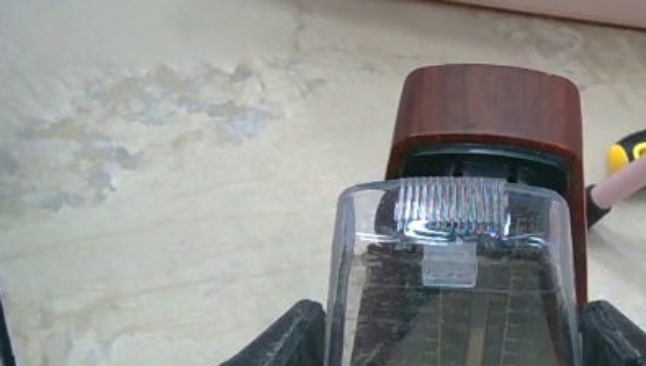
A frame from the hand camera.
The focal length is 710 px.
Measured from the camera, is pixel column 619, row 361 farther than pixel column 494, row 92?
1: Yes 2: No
2
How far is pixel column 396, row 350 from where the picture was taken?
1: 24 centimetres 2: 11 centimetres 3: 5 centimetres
2
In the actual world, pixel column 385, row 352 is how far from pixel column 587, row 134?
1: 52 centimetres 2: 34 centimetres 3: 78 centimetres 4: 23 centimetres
2
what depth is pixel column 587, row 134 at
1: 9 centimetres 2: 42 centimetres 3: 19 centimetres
2
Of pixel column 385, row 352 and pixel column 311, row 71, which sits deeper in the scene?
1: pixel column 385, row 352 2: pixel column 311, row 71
2
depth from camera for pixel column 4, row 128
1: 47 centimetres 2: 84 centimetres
1
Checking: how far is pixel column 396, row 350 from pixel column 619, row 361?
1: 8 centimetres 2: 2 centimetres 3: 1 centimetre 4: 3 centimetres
4
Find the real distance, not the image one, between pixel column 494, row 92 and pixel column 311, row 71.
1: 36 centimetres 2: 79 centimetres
1
